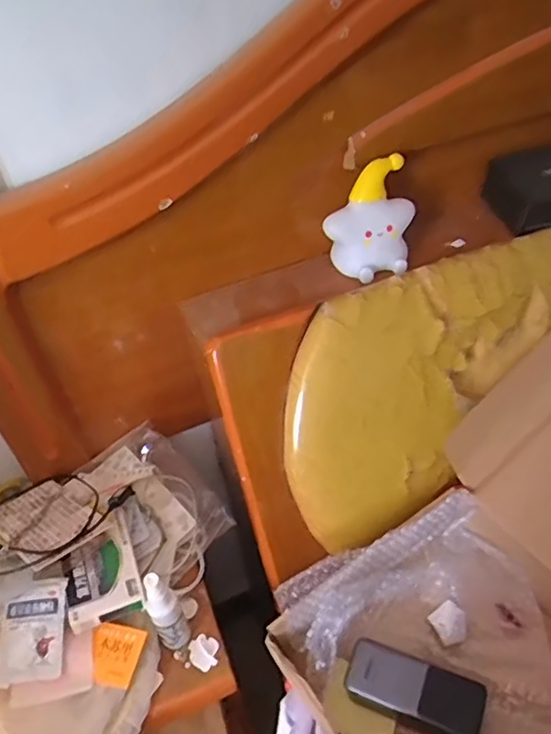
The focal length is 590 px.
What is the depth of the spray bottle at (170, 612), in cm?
58.7
